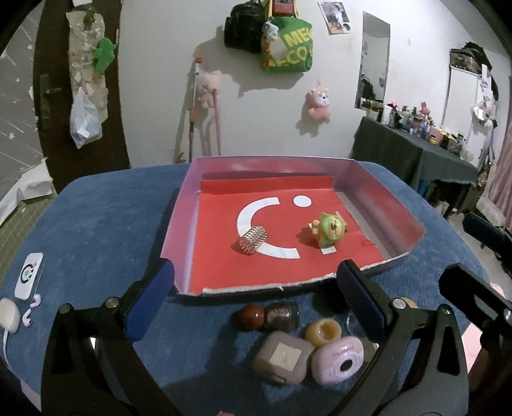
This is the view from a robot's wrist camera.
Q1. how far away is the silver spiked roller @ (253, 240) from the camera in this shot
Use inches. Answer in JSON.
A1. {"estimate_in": 9.5}

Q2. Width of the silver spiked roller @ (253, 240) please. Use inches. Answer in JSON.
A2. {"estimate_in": 1.0}

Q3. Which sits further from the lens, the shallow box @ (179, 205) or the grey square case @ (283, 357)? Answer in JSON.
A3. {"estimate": "shallow box"}

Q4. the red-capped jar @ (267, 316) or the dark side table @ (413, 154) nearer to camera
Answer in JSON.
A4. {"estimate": "red-capped jar"}

